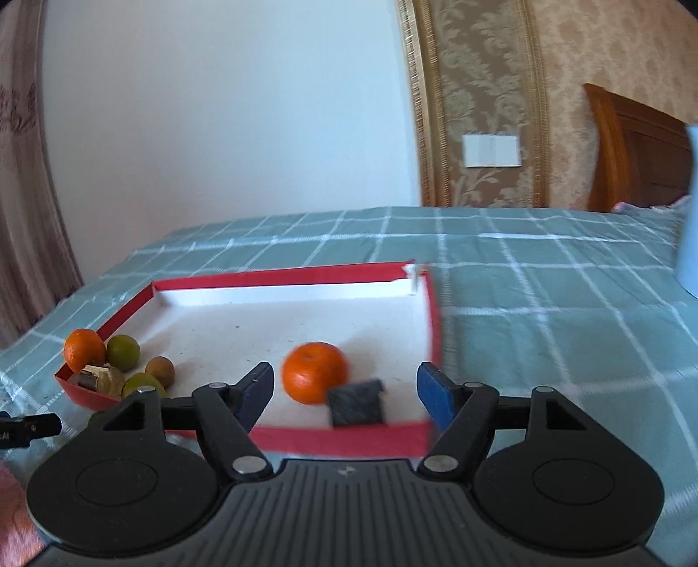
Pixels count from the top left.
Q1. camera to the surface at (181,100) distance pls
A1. Approximately 73.1 centimetres.

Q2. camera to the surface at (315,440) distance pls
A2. Approximately 15.8 centimetres.

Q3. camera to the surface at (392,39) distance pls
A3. Approximately 69.4 centimetres.

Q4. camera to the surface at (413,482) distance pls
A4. Approximately 5.1 centimetres.

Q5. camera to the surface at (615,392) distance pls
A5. Approximately 16.5 centimetres.

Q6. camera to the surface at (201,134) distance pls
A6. Approximately 78.3 centimetres.

